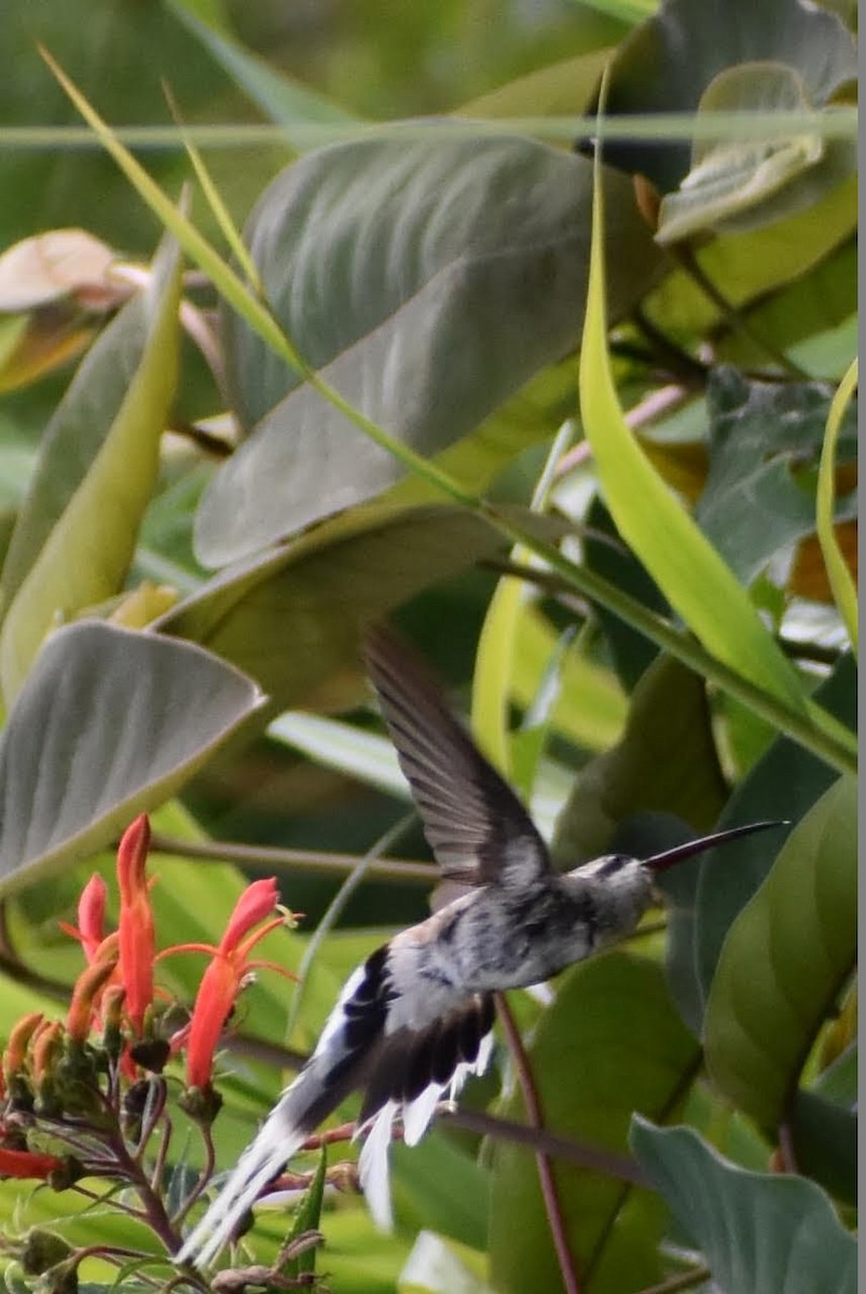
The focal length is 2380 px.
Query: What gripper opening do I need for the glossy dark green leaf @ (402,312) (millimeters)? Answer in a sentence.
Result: To fit around the glossy dark green leaf @ (402,312), the fingers should spread 71 mm.
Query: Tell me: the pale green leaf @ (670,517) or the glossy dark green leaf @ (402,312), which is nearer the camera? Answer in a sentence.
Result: Of the pale green leaf @ (670,517) and the glossy dark green leaf @ (402,312), the one in front from the camera's view is the pale green leaf.
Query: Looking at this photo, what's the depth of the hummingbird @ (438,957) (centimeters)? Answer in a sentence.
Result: The hummingbird @ (438,957) is at a depth of 48.7 cm.
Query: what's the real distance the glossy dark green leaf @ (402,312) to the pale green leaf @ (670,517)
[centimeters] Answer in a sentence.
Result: Measured point to point, the glossy dark green leaf @ (402,312) and the pale green leaf @ (670,517) are 11.8 cm apart.
